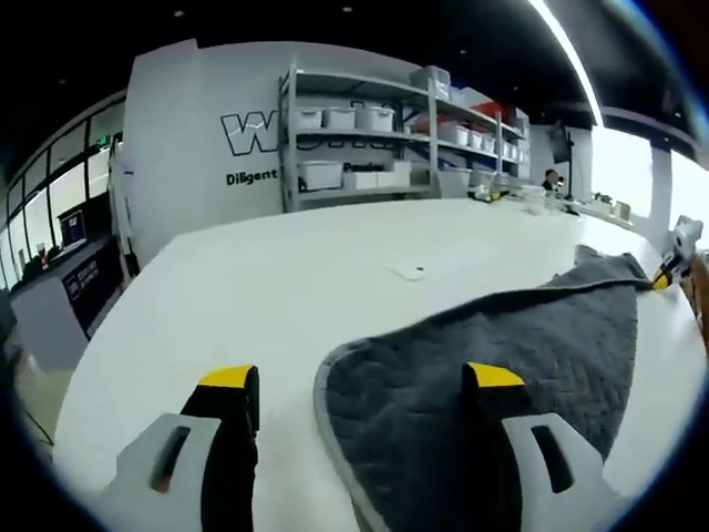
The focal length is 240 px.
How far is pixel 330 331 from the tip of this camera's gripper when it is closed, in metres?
0.086

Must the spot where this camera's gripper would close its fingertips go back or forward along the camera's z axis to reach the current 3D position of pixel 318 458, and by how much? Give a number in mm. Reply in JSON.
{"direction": "back", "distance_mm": 28}

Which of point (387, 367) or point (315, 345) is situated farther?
point (315, 345)

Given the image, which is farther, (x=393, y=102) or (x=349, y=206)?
(x=393, y=102)

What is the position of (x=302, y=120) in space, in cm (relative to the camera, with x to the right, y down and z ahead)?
(-49.0, -126.6, 173.1)

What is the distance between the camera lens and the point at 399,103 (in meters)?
2.516

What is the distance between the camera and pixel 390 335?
0.162 meters

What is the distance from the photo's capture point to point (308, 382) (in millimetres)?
151

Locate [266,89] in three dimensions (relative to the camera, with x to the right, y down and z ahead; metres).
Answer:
(-0.965, -1.834, 1.797)

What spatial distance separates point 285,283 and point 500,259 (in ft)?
1.130

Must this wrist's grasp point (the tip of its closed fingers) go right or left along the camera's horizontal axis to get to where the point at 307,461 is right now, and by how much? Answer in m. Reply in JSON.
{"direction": "left", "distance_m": 0.026}

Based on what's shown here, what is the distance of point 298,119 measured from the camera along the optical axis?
170.6cm

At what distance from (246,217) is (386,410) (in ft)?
8.067

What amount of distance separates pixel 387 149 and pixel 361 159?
15.62 inches

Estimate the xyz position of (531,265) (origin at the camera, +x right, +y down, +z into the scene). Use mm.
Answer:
(296, 0, 326)

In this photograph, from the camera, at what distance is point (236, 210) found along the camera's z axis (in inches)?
83.32

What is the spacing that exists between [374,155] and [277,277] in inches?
107.60

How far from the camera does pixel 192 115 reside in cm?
150.0

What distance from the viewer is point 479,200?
1.133 m

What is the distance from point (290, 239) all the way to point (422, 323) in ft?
1.249

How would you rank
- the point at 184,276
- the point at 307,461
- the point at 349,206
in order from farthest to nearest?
the point at 349,206 → the point at 184,276 → the point at 307,461

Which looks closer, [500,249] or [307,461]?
[307,461]

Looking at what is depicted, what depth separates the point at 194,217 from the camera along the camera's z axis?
188.1 centimetres

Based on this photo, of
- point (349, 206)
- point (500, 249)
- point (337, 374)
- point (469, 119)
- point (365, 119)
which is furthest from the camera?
point (469, 119)

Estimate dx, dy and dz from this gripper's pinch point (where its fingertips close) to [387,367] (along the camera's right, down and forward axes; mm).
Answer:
(22, 19, 25)

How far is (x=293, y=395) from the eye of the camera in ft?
0.459

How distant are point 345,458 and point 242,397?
6.2cm
